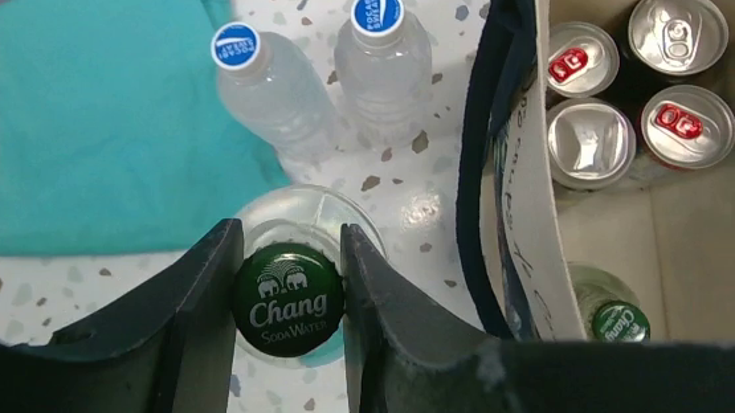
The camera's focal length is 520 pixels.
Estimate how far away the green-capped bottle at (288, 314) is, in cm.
12.3
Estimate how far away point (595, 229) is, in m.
0.42
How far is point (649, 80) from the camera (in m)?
0.31
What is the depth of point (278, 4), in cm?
51.9
